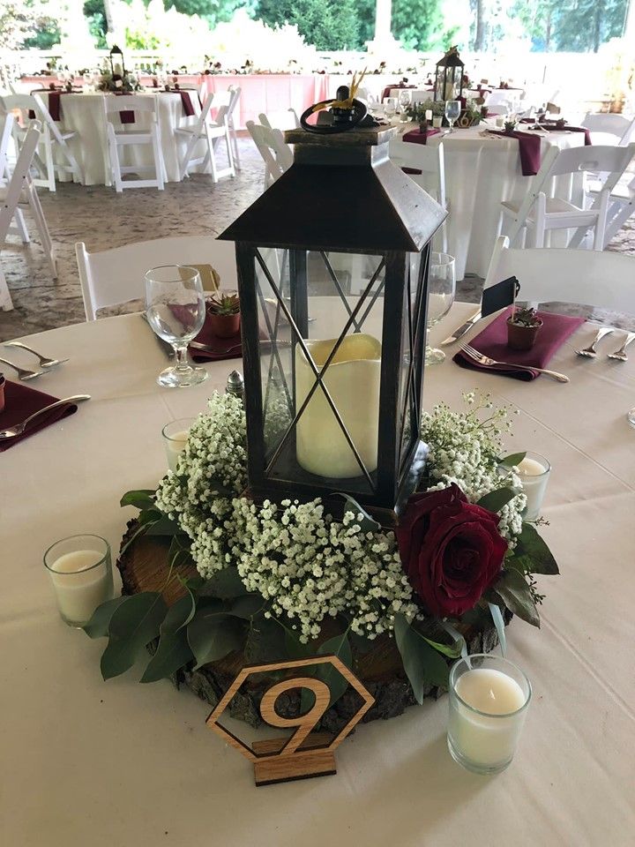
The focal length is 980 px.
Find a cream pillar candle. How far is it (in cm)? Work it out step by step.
Pixel: (348, 401)
Edges: (332, 477), (347, 336)
Apparent span = √((347 - 332)² + (477 - 336)²) = 142 px
Physical span ≈ 10.6 cm
Distance = focal length · physical span / apparent span = 980 · 10.6 / 142 = 73.2 cm
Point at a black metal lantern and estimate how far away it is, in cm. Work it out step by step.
Pixel: (336, 323)
Edges: (333, 511), (344, 132)
Apparent span = √((344 - 333)² + (511 - 132)²) = 379 px
Physical span ≈ 27.6 cm
Distance = focal length · physical span / apparent span = 980 · 27.6 / 379 = 71.4 cm
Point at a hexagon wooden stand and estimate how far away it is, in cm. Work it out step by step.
Pixel: (302, 742)
Edges: (250, 760), (354, 675)
Apparent span = √((354 - 250)² + (760 - 675)²) = 134 px
Physical span ≈ 9.3 cm
Distance = focal length · physical span / apparent span = 980 · 9.3 / 134 = 68.0 cm
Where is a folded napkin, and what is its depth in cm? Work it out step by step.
Pixel: (525, 357)
Edges: (456, 363), (583, 323)
Apparent span = √((583 - 456)² + (363 - 323)²) = 133 px
Physical span ≈ 17.7 cm
Distance = focal length · physical span / apparent span = 980 · 17.7 / 133 = 130.4 cm
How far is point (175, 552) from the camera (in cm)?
81.6
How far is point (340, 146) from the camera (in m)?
0.660
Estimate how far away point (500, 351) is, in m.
1.280
